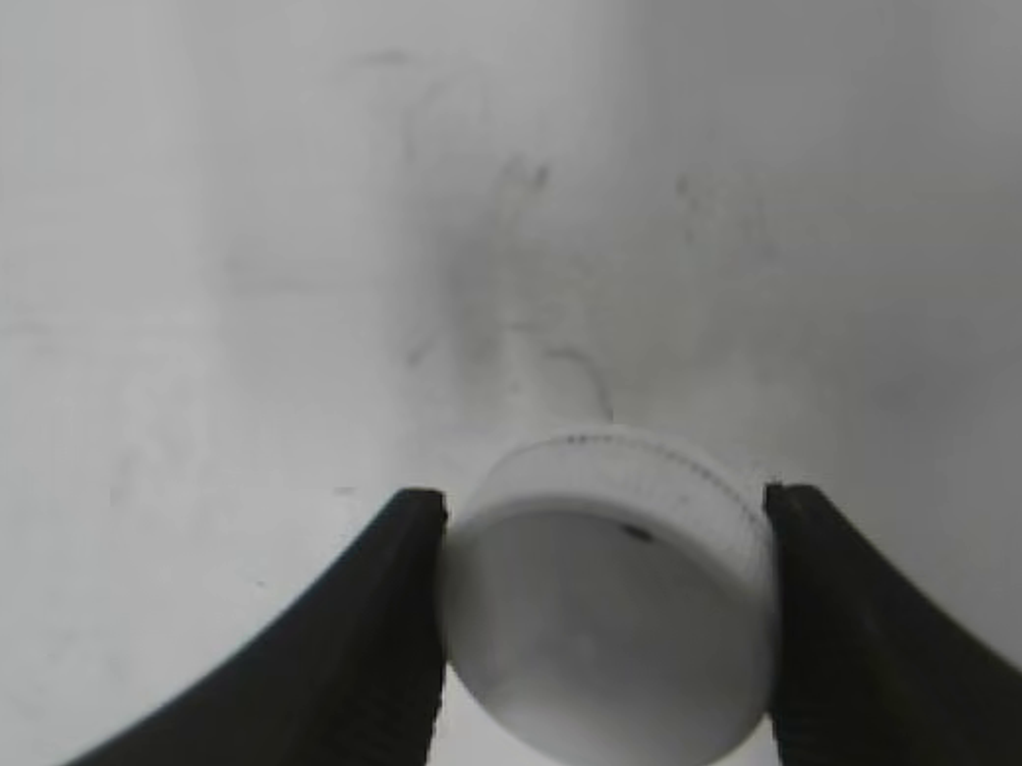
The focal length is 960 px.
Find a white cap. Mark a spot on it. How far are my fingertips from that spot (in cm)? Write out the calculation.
Where the fingertips would meet: pixel (608, 559), depth ≈ 12.1 cm
White cap: pixel (610, 594), depth ≈ 9.8 cm
Forward = object depth − fingertip depth = 9.8 − 12.1 = -2.3 cm
Right of the fingertips ≈ 0.0 cm
Down from the fingertips ≈ -0.1 cm
Total distance = √(forward² + right² + down²) = √((-2.3)² + 0.0² + (-0.1)²) = 2.3 cm
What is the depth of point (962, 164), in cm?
12.6
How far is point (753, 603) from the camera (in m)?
0.10
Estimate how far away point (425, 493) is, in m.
0.12
